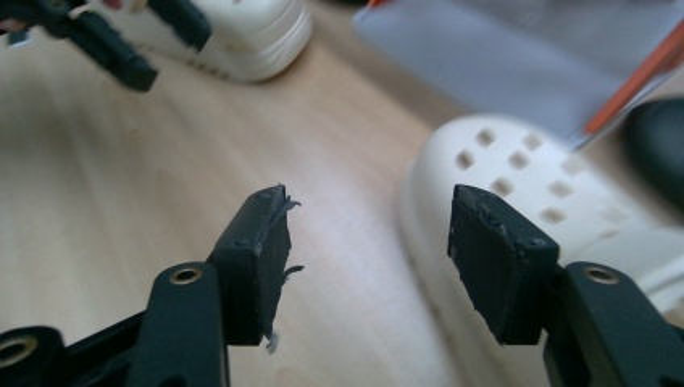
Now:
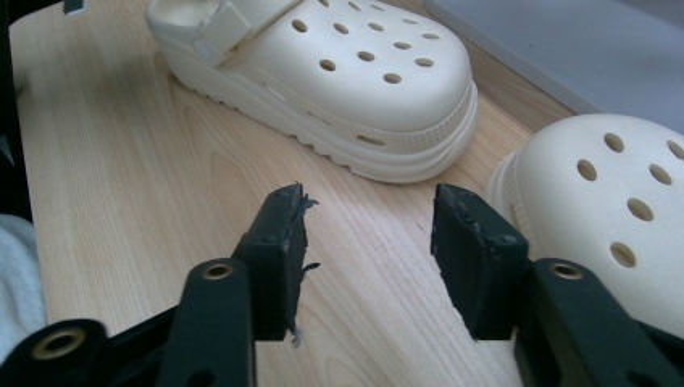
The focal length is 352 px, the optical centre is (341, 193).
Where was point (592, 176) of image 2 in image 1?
[469, 164]
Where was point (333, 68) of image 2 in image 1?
moved
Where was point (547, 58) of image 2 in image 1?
[455, 75]
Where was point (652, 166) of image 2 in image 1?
[514, 154]
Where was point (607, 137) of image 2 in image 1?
[482, 133]
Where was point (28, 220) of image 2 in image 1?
out of view
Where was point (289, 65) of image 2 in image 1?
moved
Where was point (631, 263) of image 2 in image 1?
hidden
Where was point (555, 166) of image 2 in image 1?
[440, 158]
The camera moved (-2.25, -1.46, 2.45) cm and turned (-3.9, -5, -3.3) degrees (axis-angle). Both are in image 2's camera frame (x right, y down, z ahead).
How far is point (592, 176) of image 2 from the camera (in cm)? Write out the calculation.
Same point in image 1: (469, 164)
Lens distortion: small
Corrected for the turn = (469, 164) rotated by (3.9, 5, 3.3) degrees = (508, 147)
Parallax in x = 508 - 592 = -84 px
Pixels from centre = 508 - 341 = 167 px
Depth = (focal length * move right - pixels from centre * move ahead) / parallax = (352 * (-2.25) - 167 * 2.45) / (-84) = (-792 - 409.15) / (-84) = -1201.15 / (-84) = 14.3 cm
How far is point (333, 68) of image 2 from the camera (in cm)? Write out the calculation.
Same point in image 1: it moved, so can't triangulate
Estimated depth: about 18.9 cm
